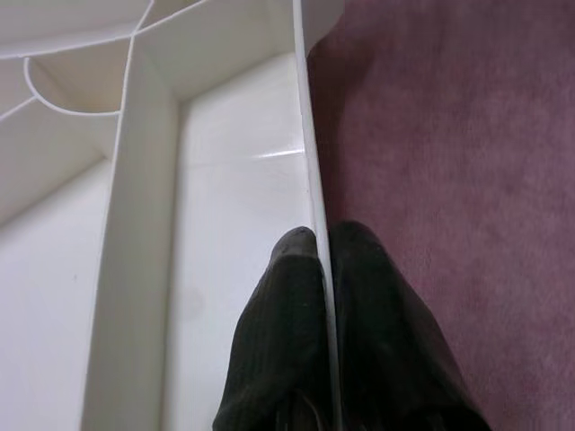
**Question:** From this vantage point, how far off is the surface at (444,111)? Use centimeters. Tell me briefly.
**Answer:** Somewhere near 15.0 centimeters.

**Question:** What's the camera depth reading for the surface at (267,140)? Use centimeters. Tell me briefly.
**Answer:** About 15.4 centimeters.

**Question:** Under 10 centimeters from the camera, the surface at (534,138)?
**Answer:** no

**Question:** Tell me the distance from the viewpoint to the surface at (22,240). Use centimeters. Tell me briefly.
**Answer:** Close to 16.6 centimeters.

